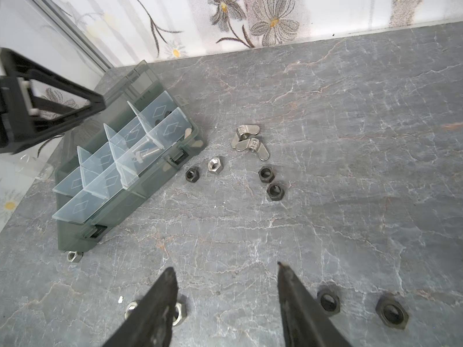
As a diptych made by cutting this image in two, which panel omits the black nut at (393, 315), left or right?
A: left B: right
A
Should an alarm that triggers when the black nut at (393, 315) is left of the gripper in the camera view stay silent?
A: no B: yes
B
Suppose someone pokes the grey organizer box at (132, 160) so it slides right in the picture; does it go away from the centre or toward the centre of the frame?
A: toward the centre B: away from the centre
A
